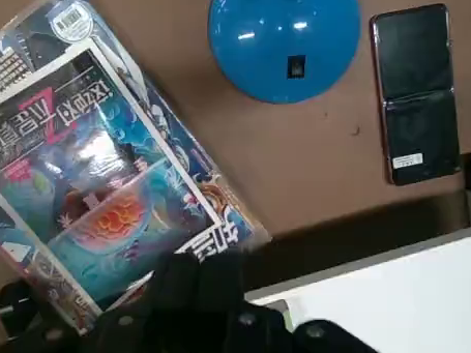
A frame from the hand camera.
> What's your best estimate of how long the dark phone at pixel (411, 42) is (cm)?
~16.5 cm
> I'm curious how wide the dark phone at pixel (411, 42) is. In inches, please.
~3.0 in
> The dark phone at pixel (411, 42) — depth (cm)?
~37.8 cm
